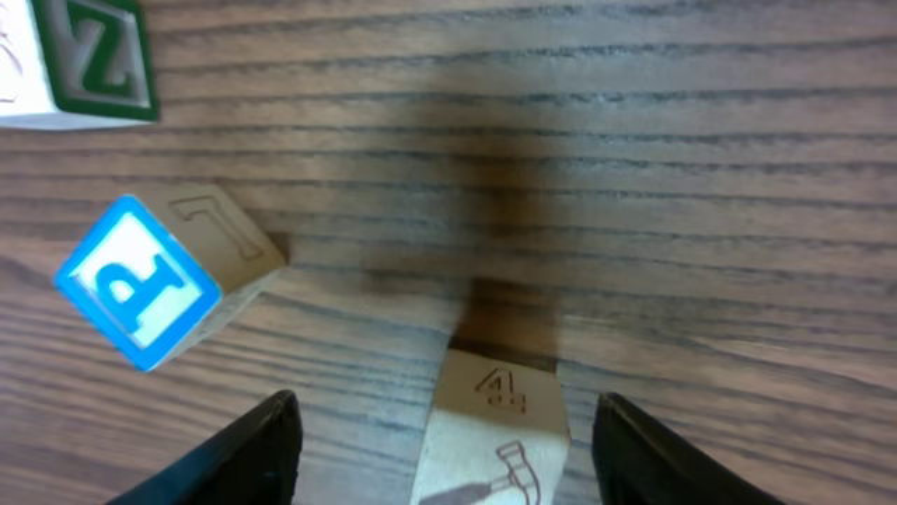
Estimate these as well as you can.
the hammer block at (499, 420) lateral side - right
